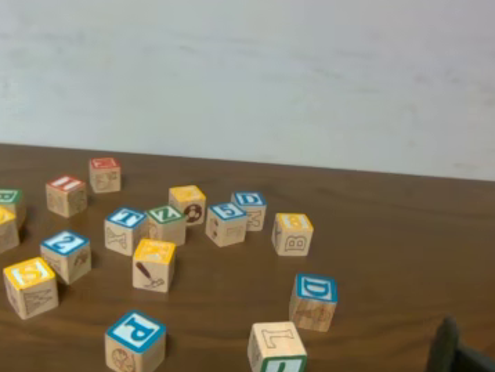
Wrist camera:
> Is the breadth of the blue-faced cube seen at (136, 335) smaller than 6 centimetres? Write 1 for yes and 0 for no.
1
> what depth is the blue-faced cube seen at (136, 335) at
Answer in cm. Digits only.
29.3
